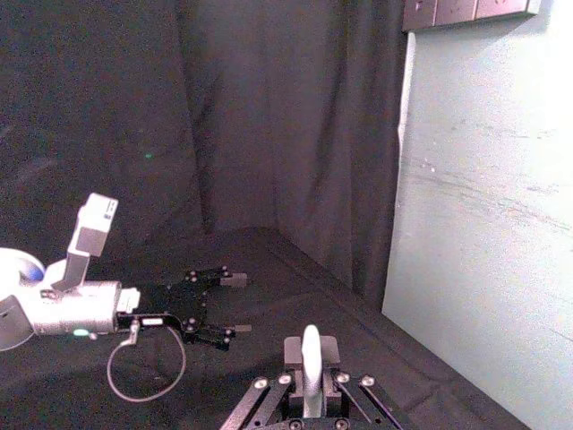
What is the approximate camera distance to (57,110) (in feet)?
2.240

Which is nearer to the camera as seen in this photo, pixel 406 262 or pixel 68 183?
pixel 68 183

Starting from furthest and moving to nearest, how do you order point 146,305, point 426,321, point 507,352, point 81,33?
1. point 426,321
2. point 507,352
3. point 81,33
4. point 146,305

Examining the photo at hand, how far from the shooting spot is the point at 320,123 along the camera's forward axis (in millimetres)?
847

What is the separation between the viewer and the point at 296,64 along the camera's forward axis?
793 millimetres

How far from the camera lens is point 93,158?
734 millimetres

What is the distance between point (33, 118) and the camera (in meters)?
0.675

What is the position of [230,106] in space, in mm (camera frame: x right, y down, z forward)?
(-126, -249, 801)

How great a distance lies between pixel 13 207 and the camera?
2.361 feet

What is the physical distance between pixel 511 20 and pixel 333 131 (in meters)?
0.403

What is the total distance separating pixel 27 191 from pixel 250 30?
57.3cm

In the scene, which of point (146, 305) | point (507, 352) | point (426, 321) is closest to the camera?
point (146, 305)

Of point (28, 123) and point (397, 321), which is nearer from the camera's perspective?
point (28, 123)

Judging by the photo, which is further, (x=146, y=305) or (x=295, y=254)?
(x=295, y=254)

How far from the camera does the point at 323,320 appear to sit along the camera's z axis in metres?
0.581

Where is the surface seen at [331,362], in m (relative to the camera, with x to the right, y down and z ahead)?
(0.018, 0.056, 0.135)

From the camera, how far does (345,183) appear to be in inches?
36.02

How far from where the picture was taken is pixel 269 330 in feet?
1.832

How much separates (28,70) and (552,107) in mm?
931

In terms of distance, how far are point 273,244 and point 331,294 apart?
239 mm

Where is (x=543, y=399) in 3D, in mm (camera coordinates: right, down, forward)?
(505, 361, 687)

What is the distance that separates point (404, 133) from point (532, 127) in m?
0.293

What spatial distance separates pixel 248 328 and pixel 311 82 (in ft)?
1.977
